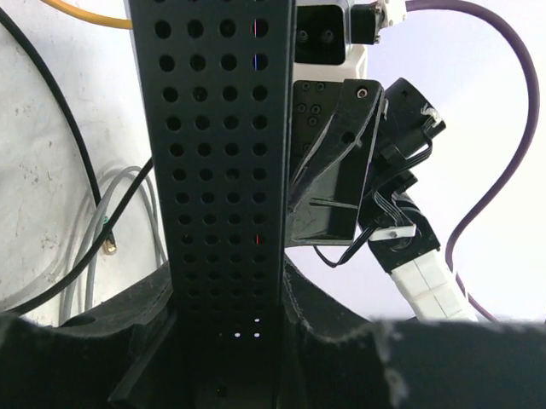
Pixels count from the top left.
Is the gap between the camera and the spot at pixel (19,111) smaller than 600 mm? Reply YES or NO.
YES
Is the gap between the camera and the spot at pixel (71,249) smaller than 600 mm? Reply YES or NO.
YES
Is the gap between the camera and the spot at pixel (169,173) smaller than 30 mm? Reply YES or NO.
NO
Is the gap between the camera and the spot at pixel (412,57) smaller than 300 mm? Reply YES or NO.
NO
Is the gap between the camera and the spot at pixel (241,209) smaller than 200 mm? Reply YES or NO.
YES
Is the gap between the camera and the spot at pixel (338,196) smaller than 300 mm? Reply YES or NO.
YES
